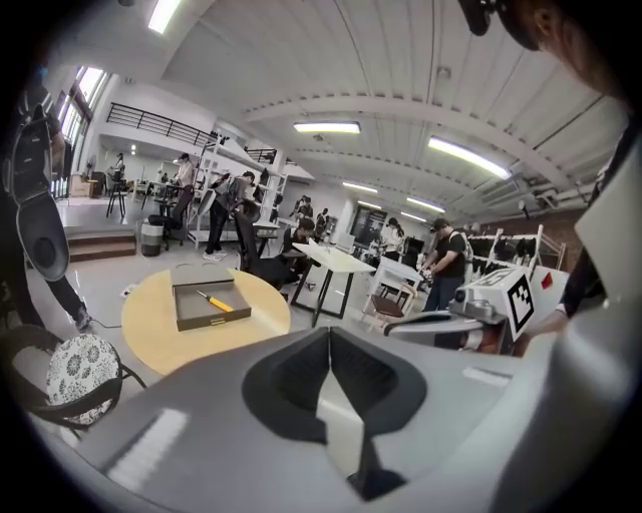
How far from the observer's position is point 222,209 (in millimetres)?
2090

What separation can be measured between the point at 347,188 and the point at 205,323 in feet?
16.811

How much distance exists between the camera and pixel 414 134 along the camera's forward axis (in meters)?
1.862

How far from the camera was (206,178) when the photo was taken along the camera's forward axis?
78.62 inches

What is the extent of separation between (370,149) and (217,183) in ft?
10.324

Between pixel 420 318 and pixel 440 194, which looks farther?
pixel 440 194

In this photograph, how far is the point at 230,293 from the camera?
519 millimetres

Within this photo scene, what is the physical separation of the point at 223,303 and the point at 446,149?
8.858 feet

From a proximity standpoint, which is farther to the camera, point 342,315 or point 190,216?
point 190,216

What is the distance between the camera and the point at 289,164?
4864 millimetres

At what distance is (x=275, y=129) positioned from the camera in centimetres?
297.3

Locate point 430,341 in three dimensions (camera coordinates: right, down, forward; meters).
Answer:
(0.108, 0.088, 0.121)

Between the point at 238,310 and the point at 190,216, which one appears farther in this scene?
the point at 190,216

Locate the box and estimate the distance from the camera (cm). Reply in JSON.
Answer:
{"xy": [210, 305], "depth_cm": 43.6}

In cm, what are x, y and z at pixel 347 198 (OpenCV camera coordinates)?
(76.4, -182.8, 476.0)

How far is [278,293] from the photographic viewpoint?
2.256ft

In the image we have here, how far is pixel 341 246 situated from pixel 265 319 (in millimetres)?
3900

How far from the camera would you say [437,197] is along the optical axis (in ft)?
12.923
